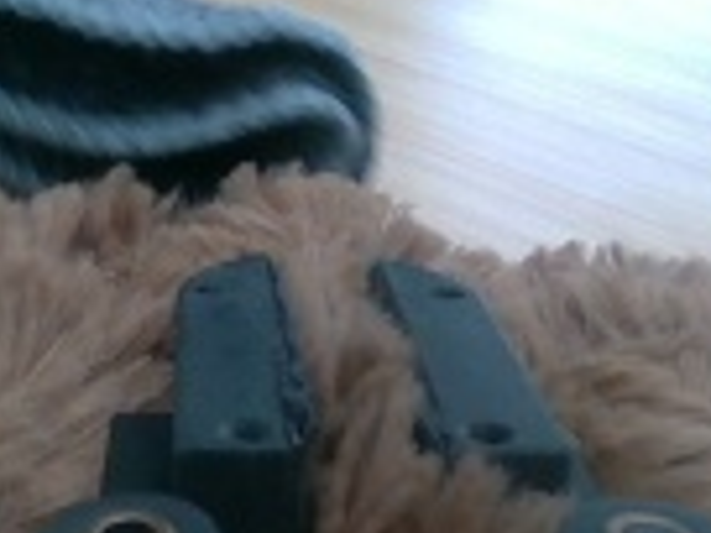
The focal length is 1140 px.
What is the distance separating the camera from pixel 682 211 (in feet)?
1.14

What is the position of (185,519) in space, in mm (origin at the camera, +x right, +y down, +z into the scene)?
(-11, 17, 74)

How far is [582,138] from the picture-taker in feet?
1.25

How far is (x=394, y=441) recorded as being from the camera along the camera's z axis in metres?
0.09

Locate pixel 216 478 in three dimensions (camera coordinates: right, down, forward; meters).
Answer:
(-0.010, 0.016, 0.082)

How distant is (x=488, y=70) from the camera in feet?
1.38

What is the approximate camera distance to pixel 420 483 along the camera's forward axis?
8.5 centimetres

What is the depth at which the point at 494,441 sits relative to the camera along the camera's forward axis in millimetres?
88

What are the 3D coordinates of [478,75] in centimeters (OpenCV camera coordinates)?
(4.2, -6.8, 41.7)

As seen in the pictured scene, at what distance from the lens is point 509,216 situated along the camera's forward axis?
13.08 inches

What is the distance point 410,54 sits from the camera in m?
0.43

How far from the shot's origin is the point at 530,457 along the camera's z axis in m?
0.09
